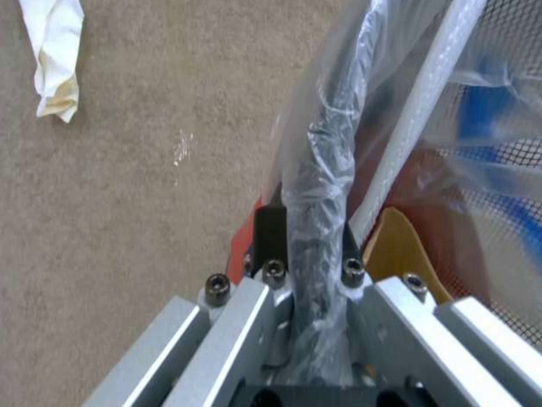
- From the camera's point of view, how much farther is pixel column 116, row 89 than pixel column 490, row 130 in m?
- 0.302m
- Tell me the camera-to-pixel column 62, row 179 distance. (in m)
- 0.405m
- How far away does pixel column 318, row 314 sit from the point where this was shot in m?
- 0.089m
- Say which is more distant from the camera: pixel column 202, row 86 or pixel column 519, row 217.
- pixel column 202, row 86
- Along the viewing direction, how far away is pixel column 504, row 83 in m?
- 0.164m
